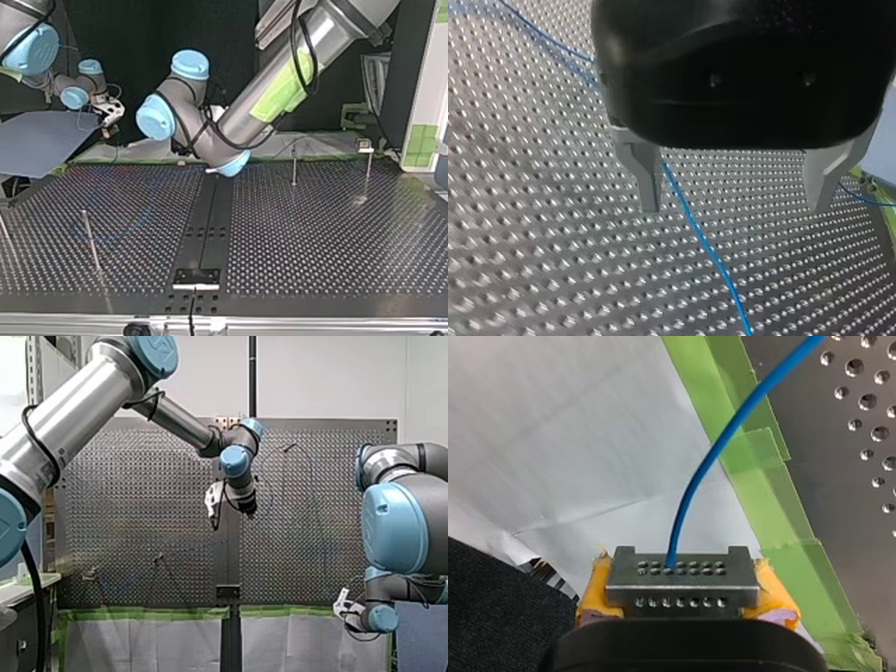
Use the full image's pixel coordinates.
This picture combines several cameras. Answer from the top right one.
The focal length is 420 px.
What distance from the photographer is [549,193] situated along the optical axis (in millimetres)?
362

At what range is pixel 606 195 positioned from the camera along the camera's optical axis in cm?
39.8

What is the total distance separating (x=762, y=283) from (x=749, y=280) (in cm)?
1.6

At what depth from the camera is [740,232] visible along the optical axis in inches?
18.35

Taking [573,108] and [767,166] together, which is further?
[767,166]

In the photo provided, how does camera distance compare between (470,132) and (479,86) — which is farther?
(479,86)

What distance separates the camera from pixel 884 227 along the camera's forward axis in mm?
704

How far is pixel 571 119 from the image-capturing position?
1.479 ft

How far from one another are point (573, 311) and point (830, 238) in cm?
39.6

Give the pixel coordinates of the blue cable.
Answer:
[710,254]

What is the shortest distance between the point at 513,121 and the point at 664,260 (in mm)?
188

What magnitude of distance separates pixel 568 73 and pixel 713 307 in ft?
1.032

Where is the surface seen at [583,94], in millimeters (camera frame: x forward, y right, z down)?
(496, -100, -83)

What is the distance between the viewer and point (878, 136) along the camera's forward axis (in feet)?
3.178

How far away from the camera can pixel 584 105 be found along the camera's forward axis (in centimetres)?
48.2

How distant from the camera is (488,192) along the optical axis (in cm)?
33.5

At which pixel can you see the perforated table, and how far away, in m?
(507, 231), 0.316 m

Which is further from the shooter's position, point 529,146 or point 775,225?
point 775,225

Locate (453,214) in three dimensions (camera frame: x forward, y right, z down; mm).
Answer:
(303, -149, 32)
